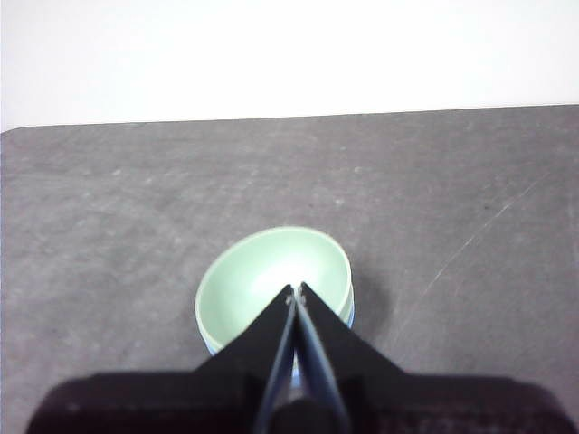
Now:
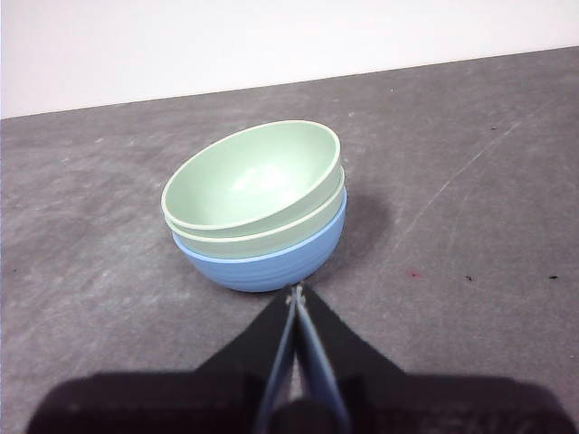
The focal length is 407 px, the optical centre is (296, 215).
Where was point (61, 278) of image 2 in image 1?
[99, 346]
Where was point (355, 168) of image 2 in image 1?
[360, 241]
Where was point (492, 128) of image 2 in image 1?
[485, 207]
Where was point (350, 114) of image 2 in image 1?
[356, 169]
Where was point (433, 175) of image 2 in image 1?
[429, 260]
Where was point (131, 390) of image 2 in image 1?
on the gripper
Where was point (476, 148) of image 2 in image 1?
[469, 231]
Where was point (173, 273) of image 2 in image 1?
[198, 350]
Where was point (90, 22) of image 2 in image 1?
[105, 47]
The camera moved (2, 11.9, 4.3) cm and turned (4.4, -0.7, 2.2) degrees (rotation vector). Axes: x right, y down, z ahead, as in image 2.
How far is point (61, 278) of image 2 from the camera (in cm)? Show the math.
Match in image 1: (99, 346)
Lens distortion: small
Without the rotation = (99, 346) rotated by (-4.4, 0.7, -2.2) degrees = (105, 388)
Shift in y = 388 - 278 = 110 px
Pixels from centre = 388 - 215 = 173 px
Depth = (focal length * move down - pixels from centre * move ahead) / shift = (407 * 11.9 - 173 * 4.3) / 110 = (4843.3 - 743.9) / 110 = 4099.4 / 110 = 37.3 cm
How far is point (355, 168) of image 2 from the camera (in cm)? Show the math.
Match in image 1: (360, 241)
Lens distortion: small
Without the rotation = (360, 241) rotated by (-4.4, 0.7, -2.2) degrees = (367, 270)
Shift in y = 270 - 168 = 102 px
Pixels from centre = 270 - 215 = 55 px
Depth = (focal length * move down - pixels from centre * move ahead) / shift = (407 * 11.9 - 55 * 4.3) / 102 = (4843.3 - 236.5) / 102 = 4606.8 / 102 = 45.2 cm
